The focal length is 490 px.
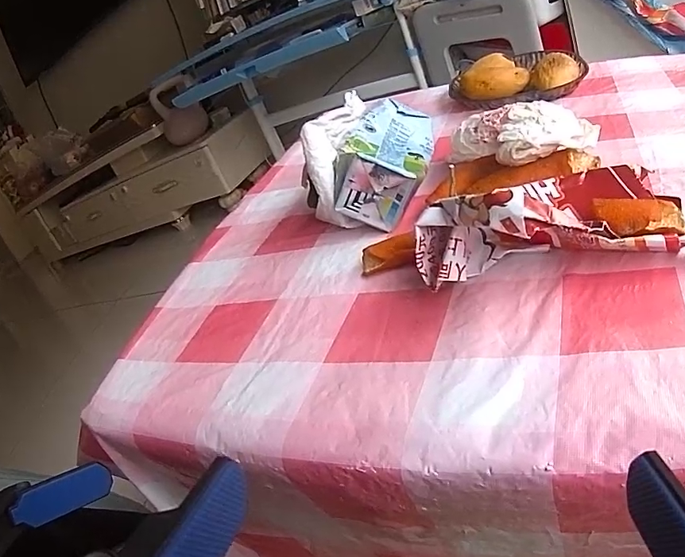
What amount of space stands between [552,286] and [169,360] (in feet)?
0.752

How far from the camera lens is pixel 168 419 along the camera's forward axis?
0.806 ft

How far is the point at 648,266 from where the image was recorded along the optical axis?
0.641 feet

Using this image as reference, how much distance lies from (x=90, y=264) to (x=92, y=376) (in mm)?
1059

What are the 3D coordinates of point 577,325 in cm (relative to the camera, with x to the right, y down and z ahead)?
(9.8, 1.9, 18.7)

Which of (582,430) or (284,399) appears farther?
(284,399)

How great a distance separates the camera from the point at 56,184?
2048mm

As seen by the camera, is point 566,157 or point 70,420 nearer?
point 566,157

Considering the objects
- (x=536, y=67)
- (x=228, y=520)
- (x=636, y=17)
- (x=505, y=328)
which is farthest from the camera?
(x=636, y=17)

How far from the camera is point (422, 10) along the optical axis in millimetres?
1165

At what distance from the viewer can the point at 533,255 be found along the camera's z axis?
0.779 feet

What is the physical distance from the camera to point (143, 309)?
1497 mm

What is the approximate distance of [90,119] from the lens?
2.166m

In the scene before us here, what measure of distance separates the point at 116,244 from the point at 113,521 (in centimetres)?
213.4

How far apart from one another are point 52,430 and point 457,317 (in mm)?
1459

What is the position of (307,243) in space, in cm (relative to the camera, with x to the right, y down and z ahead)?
(-2.5, -2.5, 34.7)

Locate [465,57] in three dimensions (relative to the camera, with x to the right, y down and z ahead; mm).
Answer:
(311, -615, 1222)

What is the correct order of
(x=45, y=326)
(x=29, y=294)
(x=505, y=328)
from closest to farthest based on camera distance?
(x=505, y=328) < (x=45, y=326) < (x=29, y=294)

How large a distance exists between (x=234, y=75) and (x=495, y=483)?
1.227 metres

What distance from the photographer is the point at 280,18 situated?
1090mm

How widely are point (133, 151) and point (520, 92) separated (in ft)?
5.615

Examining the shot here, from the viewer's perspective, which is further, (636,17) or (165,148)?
(165,148)

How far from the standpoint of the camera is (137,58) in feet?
6.105
